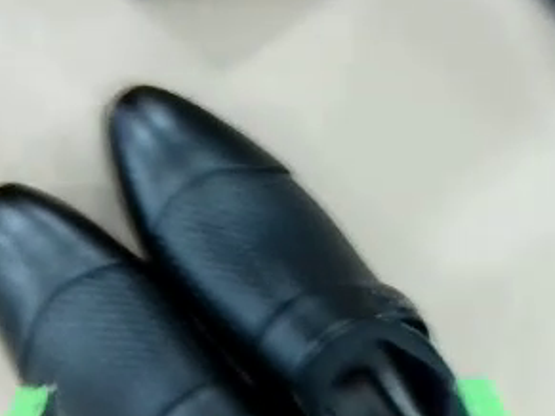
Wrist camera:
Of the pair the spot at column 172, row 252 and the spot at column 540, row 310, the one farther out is the spot at column 540, row 310.
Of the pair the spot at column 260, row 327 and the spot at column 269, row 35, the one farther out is the spot at column 269, row 35.
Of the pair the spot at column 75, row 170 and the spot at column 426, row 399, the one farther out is the spot at column 75, row 170.
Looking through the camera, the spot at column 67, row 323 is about 11.4 inches away.
